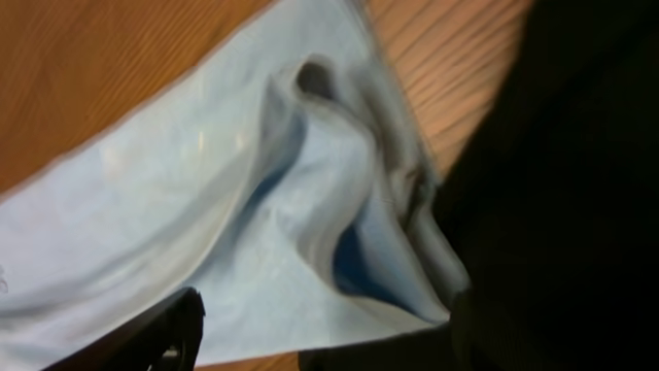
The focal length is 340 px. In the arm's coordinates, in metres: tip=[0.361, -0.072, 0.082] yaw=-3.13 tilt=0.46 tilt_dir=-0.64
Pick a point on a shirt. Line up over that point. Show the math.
Shirt: pixel (257, 206)
Spot straight below the gripper: (387, 227)
Offset right in the picture ~ -0.083 m
Offset up in the picture ~ 0.002 m
Picture right, in the arm's axes = (cos(yaw), sin(yaw)) = (cos(-3.13), sin(-3.13)) = (-1.000, -0.012)
Picture up, in the arm's axes = (-sin(yaw), cos(yaw)) = (0.012, -1.000)
Move = offset right * picture right + offset up * picture up = -0.083 * (-1.000, -0.012) + 0.002 * (0.012, -1.000) = (0.083, -0.001) m
Goal = tip + move = (0.361, -0.072) + (0.083, -0.001) = (0.444, -0.073) m
Distance to move = sqrt(0.083**2 + (-0.001)**2) = 0.083 m
Already lined up (within 0.02 m)? 0.083 >= 0.02, so no
